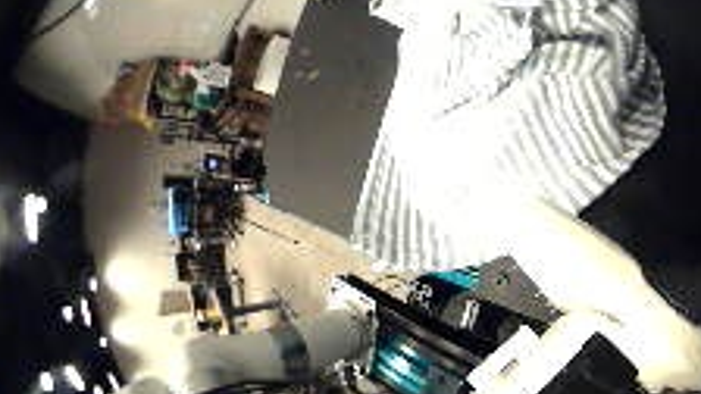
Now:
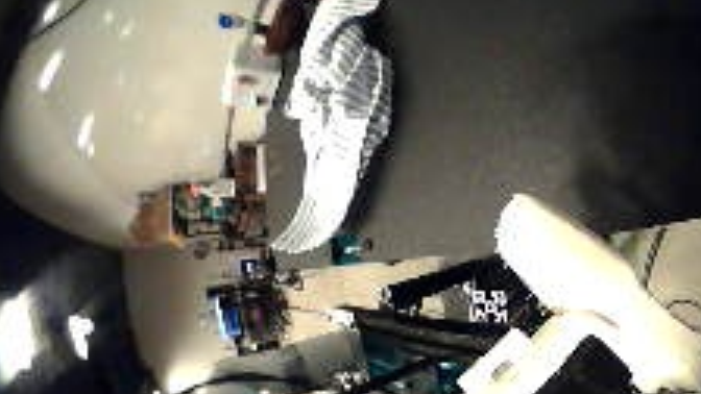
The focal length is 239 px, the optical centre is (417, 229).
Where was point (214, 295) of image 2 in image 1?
[169, 185]
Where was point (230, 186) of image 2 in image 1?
[224, 74]
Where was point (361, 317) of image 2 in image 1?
[388, 310]
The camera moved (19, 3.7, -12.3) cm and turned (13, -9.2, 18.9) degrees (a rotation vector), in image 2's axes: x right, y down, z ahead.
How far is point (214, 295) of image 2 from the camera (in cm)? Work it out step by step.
In image 1: (169, 185)
Lens distortion: too large to triangulate
Depth: about 324.7 cm
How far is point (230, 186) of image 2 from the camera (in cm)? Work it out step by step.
In image 1: (224, 74)
Lens distortion: too large to triangulate
Depth: about 119.1 cm
